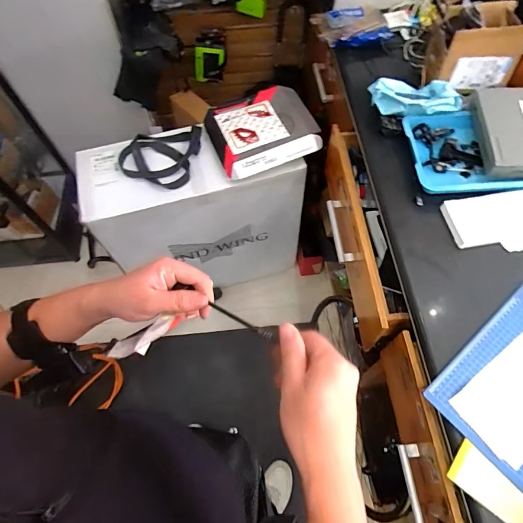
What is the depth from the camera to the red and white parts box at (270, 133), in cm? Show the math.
Edge pixels: (215, 150), (311, 113)
True size across the line of sight: about 30.7 cm
Size in pixels = sqrt((311 - 215)^2 + (150 - 113)^2) = 103 px
Focal length: about 370 px
Depth = focal length * true size / size in pixels = 370 * 30.7 / 103 = 110.3 cm
